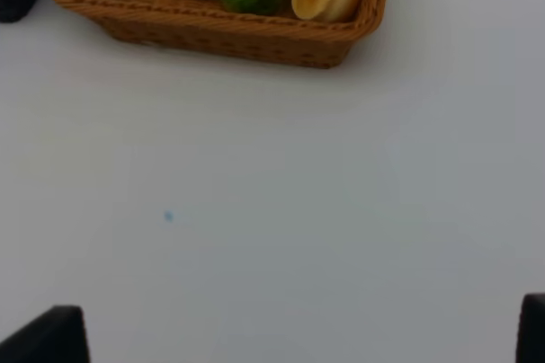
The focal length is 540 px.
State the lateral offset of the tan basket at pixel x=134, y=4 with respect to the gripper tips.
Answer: 13.1 centimetres left
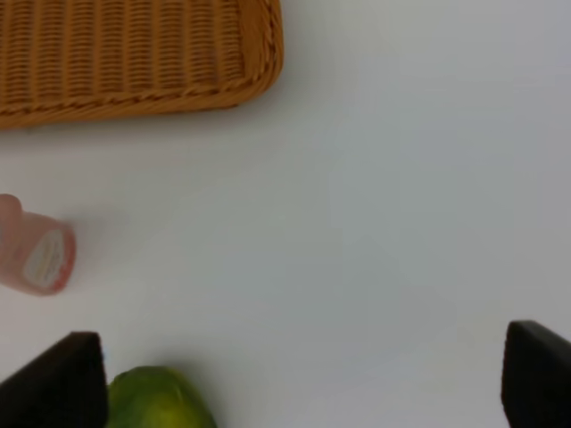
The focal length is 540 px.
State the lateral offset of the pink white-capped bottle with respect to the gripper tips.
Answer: 16.2 centimetres left
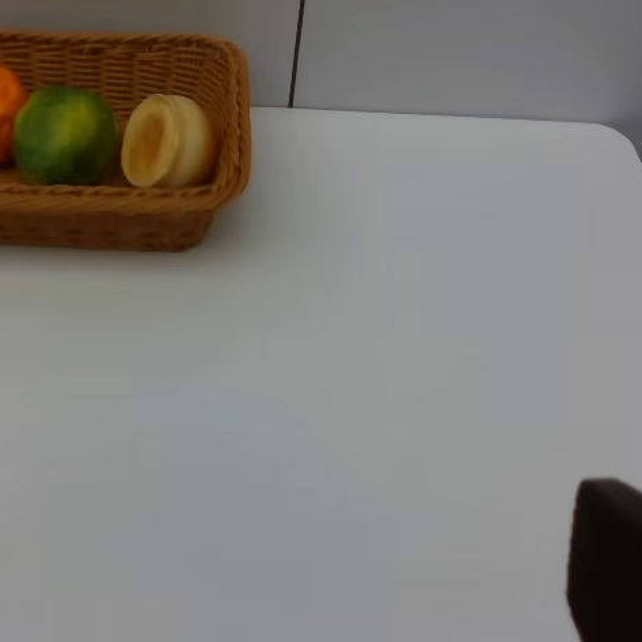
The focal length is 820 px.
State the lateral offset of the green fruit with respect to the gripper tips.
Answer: 10.2 centimetres left
